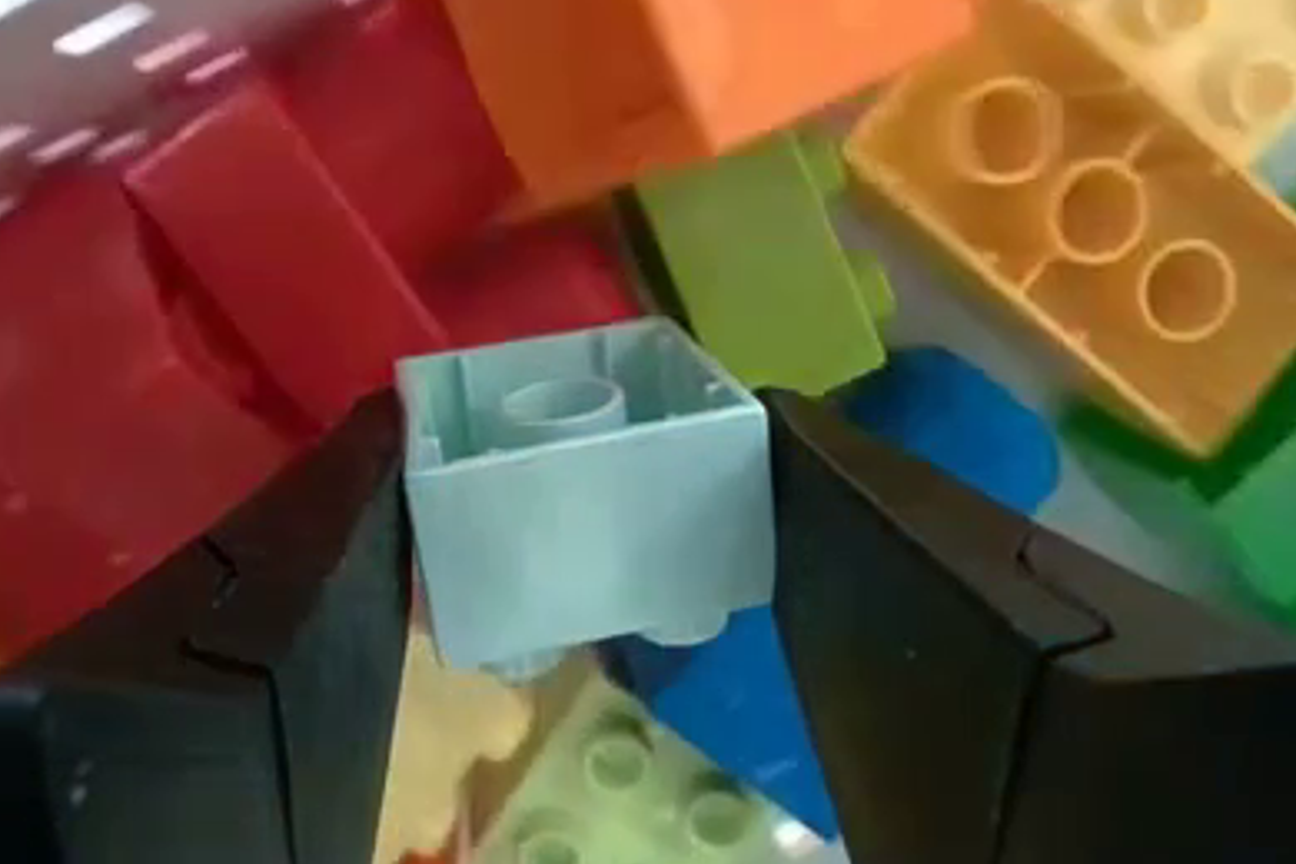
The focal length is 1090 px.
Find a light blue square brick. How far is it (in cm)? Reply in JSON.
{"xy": [589, 443], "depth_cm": 9.2}
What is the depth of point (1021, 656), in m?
0.060
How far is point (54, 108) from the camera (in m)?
0.098
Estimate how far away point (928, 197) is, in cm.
13.5
